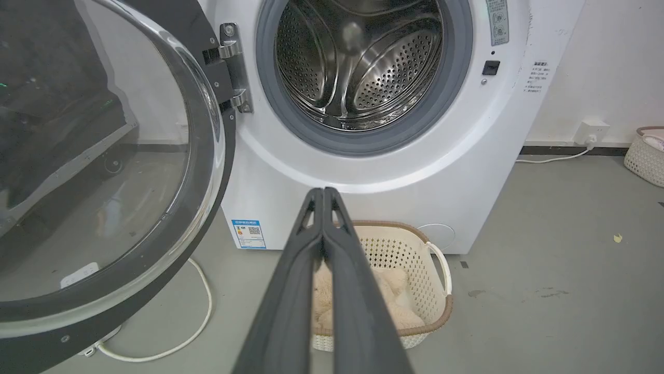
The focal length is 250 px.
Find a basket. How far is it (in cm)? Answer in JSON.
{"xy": [397, 245], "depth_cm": 59.9}
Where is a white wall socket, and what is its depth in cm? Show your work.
Location: (591, 128)
Endpoints: (584, 144), (598, 120)
Apparent span = √((598 − 584)² + (144 − 120)²) = 28 px
True span ≈ 10.5 cm
Depth = focal length × true span / apparent span = 250 × 10.5 / 28 = 93.8 cm
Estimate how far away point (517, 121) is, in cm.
42.5
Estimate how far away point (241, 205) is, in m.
0.581
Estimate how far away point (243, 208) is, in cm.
58.7
